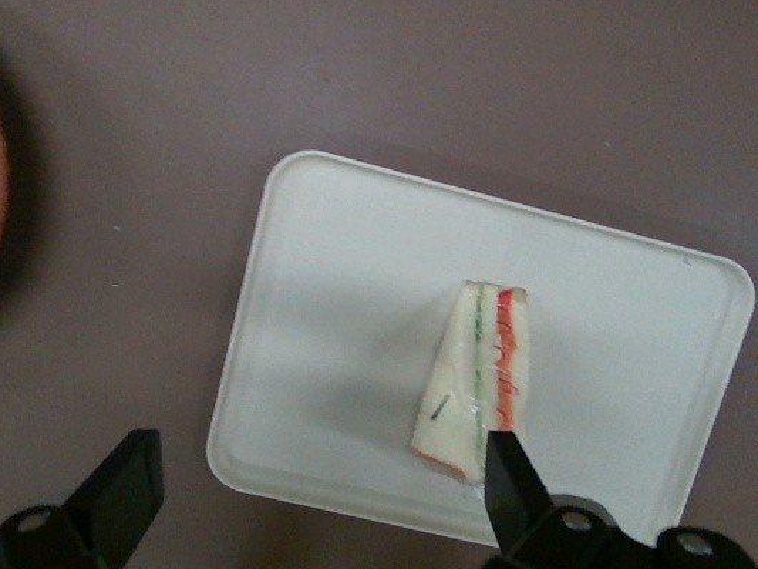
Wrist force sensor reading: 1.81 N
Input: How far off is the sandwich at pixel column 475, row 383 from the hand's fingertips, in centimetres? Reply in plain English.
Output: Distance from the fingertips to the sandwich at pixel column 475, row 383: 22.2 centimetres.
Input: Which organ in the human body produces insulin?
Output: The pancreas
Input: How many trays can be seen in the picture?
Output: One tray
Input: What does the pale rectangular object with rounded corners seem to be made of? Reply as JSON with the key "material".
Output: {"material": "plastic"}
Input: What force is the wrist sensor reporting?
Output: 1.81 N
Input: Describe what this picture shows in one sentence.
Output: A wedge-shaped sandwich, seemingly wrapped in clear film, lies on a white tray on a brownish-grey surface, with black gripper fingers at the bottom edge.
